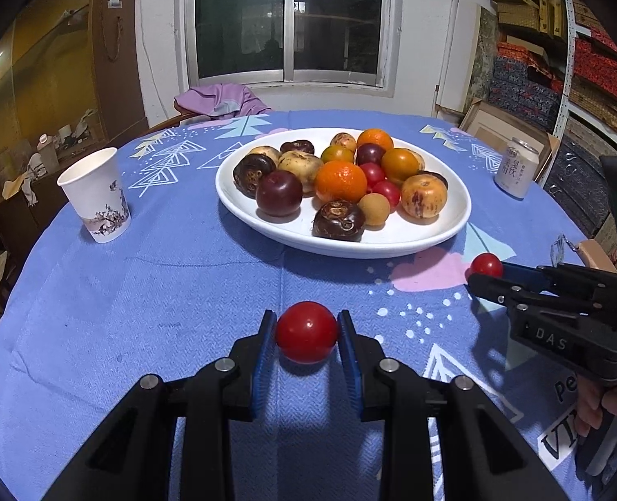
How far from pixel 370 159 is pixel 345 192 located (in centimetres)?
8.1

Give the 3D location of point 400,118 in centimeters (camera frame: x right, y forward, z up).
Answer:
(22.5, 52.4, 32.2)

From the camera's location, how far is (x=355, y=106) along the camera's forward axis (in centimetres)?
122.5

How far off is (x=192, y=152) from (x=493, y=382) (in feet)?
1.527

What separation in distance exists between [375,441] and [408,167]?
0.758ft

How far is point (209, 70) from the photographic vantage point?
1077mm

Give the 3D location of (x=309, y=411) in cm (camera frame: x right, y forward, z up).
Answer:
(0.1, 11.3, -8.5)

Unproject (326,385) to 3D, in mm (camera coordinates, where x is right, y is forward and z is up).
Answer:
(10, 124, -74)

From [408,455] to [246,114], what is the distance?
1058mm

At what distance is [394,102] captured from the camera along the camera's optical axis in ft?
3.979

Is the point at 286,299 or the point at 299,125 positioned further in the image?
the point at 299,125

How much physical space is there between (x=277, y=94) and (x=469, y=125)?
1146 millimetres

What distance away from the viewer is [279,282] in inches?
6.91

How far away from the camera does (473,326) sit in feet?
0.487

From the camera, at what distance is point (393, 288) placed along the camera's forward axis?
173 mm

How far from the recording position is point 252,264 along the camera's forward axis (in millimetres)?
187

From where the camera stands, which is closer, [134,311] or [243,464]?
[243,464]

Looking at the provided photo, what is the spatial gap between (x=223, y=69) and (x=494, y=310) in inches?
61.33

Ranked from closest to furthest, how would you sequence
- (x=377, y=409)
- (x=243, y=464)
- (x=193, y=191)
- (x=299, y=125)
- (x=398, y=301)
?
(x=377, y=409)
(x=243, y=464)
(x=398, y=301)
(x=193, y=191)
(x=299, y=125)

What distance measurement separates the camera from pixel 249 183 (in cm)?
22.3

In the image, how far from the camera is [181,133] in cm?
43.4

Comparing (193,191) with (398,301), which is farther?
(193,191)

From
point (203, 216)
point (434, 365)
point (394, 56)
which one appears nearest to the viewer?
point (434, 365)
